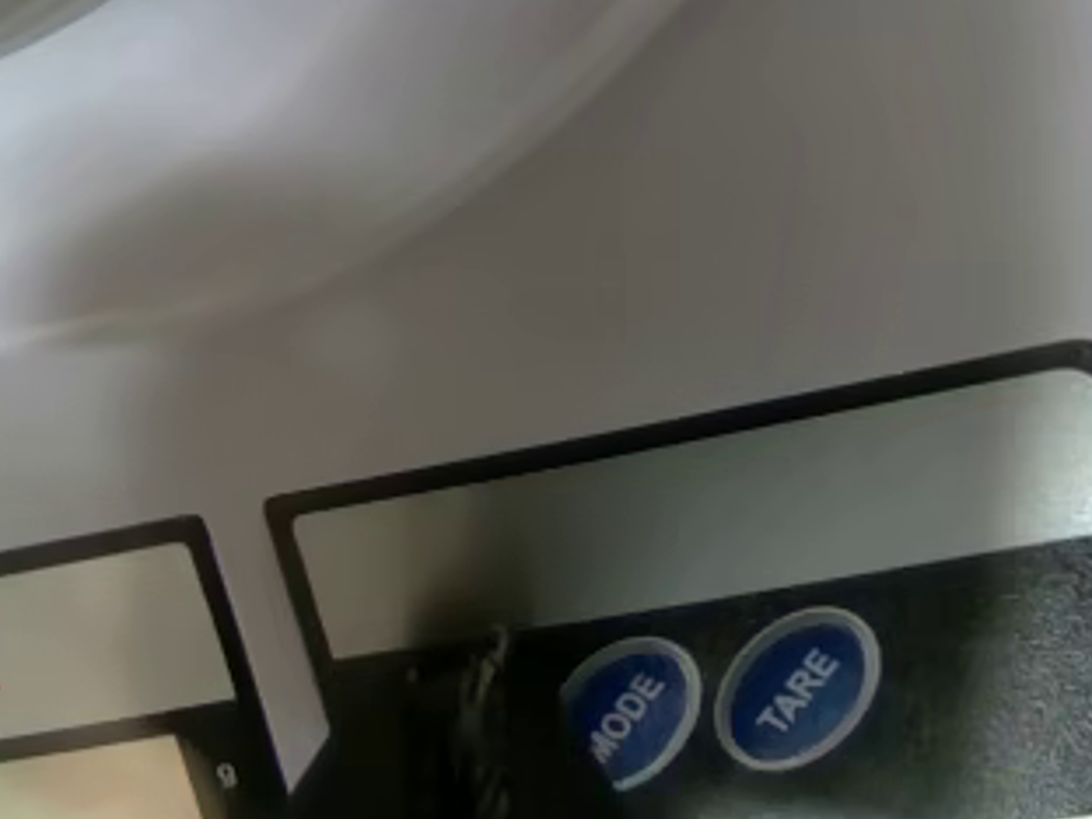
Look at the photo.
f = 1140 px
(1) If the image is turned a quarter turn counterclockwise, does the MODE button at (628,719) end up higher or lower than the TARE button at (796,691)?
Solution: Lower
(2) On the horizontal interval spanning the centers of the MODE button at (628,719) and the TARE button at (796,691), which end, left or right, is the TARE button at (796,691) at?
Solution: Right
